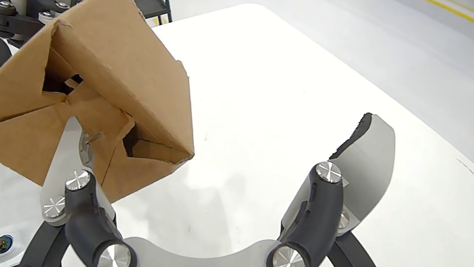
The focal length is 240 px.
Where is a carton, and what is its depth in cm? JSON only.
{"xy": [98, 66], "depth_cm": 10.4}
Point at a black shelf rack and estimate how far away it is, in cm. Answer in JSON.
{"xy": [152, 5], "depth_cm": 148.0}
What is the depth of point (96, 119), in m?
0.12
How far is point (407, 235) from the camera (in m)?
0.28
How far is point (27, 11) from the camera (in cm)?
16.7
